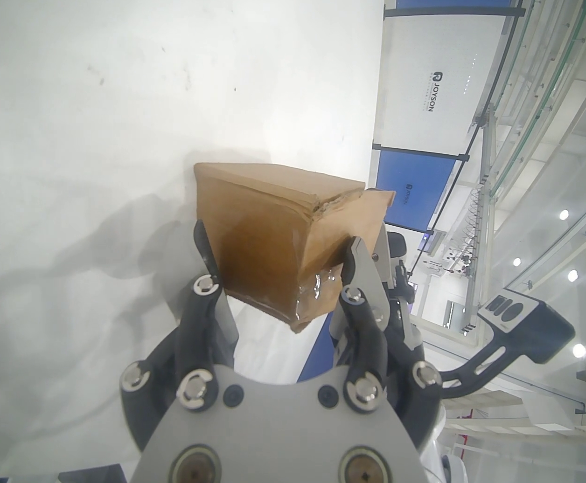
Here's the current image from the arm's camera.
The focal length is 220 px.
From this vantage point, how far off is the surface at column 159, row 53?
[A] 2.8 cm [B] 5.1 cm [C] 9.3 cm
[C]

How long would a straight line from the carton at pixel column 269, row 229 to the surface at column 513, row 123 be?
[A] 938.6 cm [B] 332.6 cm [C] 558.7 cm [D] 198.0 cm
[C]

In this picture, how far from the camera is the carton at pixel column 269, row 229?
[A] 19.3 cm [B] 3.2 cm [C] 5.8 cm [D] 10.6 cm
[D]

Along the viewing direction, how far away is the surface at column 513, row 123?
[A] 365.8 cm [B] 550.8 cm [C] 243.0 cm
[A]

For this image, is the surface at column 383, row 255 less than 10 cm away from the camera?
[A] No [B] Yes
[A]

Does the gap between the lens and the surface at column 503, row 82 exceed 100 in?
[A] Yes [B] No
[A]

